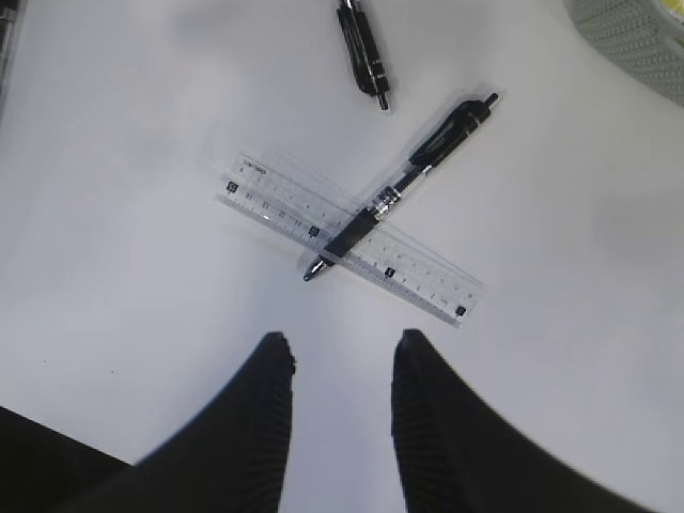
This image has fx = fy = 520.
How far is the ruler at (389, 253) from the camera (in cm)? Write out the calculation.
True size ≈ 16.2 cm
Endpoints: (228, 168), (476, 300)
Size in the image = √((476 − 228)² + (300 − 168)²) = 281 px
Distance from the camera = focal length × true size ÷ size in the image = 520 × 16.2 ÷ 281 = 30.0 cm
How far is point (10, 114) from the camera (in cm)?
29.0
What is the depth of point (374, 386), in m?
0.32
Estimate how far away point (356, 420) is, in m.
0.32
